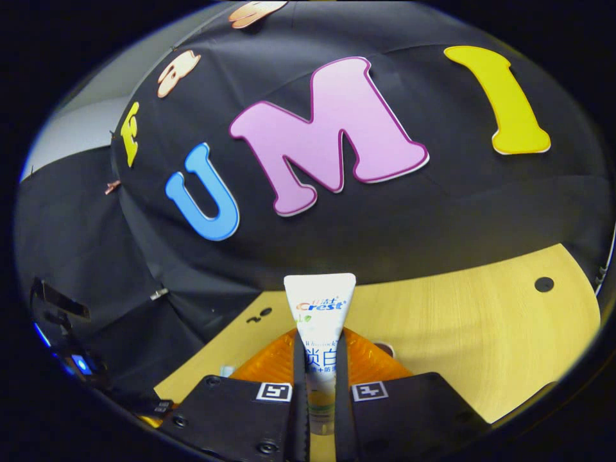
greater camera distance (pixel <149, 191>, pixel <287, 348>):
pixel <149, 191>
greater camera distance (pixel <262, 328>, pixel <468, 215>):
pixel <262, 328>
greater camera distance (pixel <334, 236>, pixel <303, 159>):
pixel <334, 236>
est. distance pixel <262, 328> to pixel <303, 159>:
60.3 centimetres
